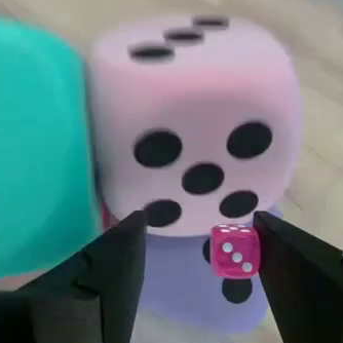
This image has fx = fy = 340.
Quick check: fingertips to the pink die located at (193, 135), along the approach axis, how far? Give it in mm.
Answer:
approximately 14 millimetres
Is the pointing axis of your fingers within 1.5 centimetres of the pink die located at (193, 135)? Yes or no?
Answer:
no
